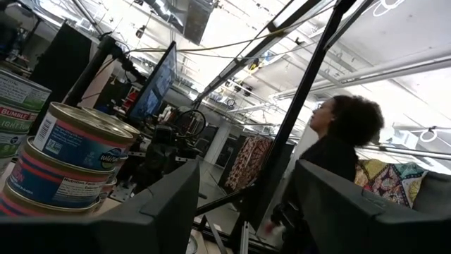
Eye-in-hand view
1. The gripper must shift which way to line up with the green-labelled tin at <25, 94>, left or right?
left
2. How far does the TCP still need to travel forward to reach the level of the green-labelled tin at <25, 94>, in cm?
17.4
